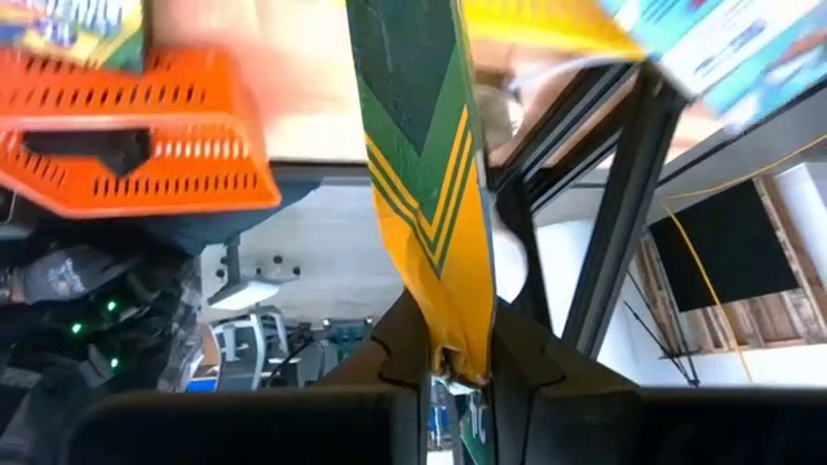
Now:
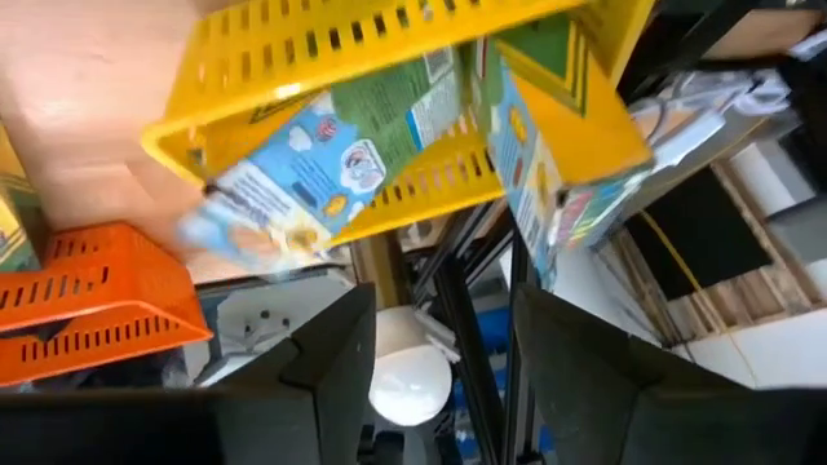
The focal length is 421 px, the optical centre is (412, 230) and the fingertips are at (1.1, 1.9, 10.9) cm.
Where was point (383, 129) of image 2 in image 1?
out of view
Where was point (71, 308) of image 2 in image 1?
[169, 112]
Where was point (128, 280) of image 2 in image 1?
[227, 100]
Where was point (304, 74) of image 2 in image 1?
out of view
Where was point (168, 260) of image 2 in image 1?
[254, 110]
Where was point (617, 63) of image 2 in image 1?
out of view
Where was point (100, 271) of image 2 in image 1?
[198, 86]
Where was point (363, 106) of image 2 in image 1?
out of view
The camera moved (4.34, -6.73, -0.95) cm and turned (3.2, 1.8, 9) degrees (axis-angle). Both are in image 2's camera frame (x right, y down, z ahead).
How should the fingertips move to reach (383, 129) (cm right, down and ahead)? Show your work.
In image 1: out of view, so can't triangulate
Estimated depth ≈ 16.4 cm
Right of the camera = (x - centre x) * depth / focal length = (383 - 412) * 16.4 / 421 = -1.1 cm
Down from the camera = (y - centre y) * depth / focal length = (129 - 230) * 16.4 / 421 = -3.9 cm
From the fingertips = (right, down, depth) - fingertips = (-1.1, -3.9, 16.4) - (1.1, 1.9, 10.9) = (-2.2, -5.8, 5.5) cm
Between the fingers? no
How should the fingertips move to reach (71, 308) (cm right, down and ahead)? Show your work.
In image 1: (169, 112)
Lens distortion: small
Corrected for the turn = (169, 112) rotated by (-3.2, -1.8, -9) degrees = (140, 175)
Disparity in y = 175 - 308 = -133 px
Pixels from centre = 175 - 230 = -55 px
Depth = (focal length * move down - pixels from centre * move ahead) / disparity = (421 * (-6.73) - (-55) * (-0.95)) / (-133) = (-2833.33 - 52.25) / (-133) = -2885.58 / (-133) = 21.7 cm
Right of the camera ≈ -17.8 cm
Down from the camera ≈ 4.1 cm
From the fingertips = (right, down, depth) - fingertips = (-17.8, 4.1, 21.7) - (1.1, 1.9, 10.9) = (-18.9, 2.2, 10.8) cm
Between the fingers? no
